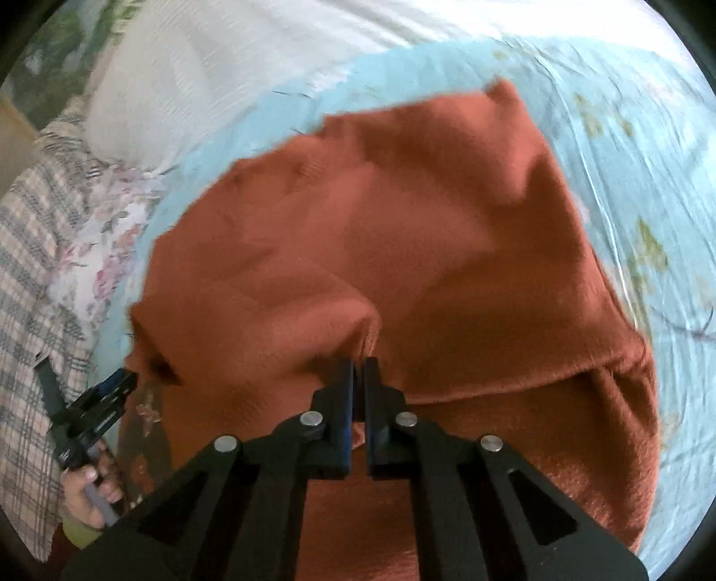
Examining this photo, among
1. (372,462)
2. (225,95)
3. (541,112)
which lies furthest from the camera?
(225,95)

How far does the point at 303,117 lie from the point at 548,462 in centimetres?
36.2

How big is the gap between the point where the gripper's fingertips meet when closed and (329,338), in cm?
2.0

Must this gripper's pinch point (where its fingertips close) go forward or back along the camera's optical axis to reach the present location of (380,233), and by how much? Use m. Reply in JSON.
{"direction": "forward", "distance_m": 0.028}

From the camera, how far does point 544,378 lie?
85 mm

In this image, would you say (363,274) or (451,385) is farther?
(363,274)

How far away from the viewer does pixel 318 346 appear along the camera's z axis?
0.131 m

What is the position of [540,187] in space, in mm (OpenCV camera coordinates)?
(100, -58, 114)

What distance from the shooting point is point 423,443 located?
2.59 inches

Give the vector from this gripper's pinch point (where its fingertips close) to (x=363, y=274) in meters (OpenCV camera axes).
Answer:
(0.004, -0.048, 0.024)

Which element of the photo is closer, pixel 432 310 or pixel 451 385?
pixel 451 385

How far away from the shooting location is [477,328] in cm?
11.0

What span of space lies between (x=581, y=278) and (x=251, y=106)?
1.525 ft

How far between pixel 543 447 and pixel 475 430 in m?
0.032

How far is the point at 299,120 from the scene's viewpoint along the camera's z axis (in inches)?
10.59

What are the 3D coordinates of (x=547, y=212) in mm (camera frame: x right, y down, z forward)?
(98, -41, 109)

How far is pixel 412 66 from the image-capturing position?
0.217 m

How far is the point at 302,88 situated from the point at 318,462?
39.6 cm

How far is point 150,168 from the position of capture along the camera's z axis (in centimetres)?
46.9

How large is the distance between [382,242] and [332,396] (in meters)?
0.095

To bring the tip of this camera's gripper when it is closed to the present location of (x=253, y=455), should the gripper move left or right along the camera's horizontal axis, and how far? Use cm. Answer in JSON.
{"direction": "left", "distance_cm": 2.9}

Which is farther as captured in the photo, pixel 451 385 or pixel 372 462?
pixel 451 385

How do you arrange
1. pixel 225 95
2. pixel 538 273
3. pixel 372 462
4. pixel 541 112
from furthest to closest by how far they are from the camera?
pixel 225 95 > pixel 541 112 > pixel 538 273 > pixel 372 462

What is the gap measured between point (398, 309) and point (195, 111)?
0.495 m

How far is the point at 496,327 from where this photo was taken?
0.105 metres

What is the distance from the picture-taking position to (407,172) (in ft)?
0.537

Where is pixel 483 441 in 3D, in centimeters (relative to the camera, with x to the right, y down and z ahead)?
(3.6, 4.1, 6.3)
